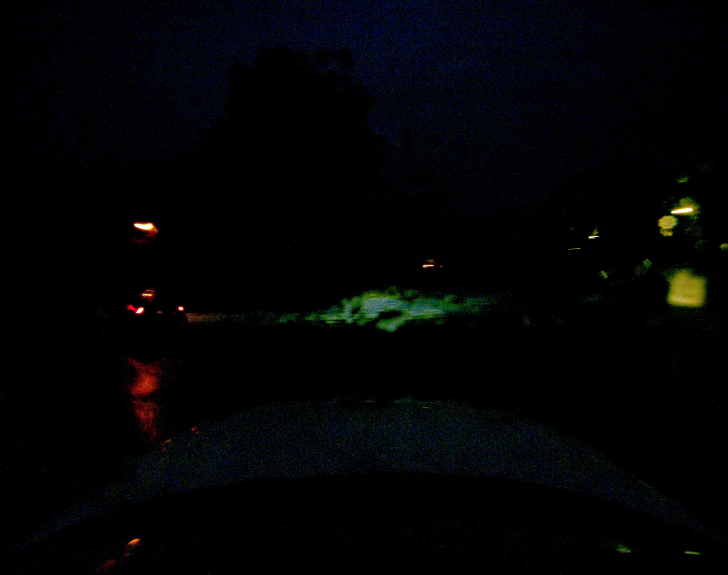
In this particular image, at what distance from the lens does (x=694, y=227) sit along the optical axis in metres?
39.3

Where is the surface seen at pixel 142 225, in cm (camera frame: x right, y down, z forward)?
(-1536, -419, 2262)

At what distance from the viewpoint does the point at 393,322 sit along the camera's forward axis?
12.1 meters

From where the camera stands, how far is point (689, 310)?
922 cm

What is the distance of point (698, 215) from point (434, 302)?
147 feet

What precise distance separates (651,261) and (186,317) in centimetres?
5875

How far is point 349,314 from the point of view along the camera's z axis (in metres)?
12.8

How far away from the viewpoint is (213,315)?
18.1 meters

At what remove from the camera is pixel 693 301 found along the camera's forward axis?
431 inches

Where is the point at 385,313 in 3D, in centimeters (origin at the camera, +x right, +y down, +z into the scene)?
(79, 96, 1233)

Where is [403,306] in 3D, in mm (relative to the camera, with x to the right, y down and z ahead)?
(1700, 781, 14220)

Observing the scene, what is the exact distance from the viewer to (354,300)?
16.3m

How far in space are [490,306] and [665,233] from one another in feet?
176

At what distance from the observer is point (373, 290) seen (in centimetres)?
1647

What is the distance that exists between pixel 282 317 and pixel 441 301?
6795mm

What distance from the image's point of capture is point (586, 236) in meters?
34.1
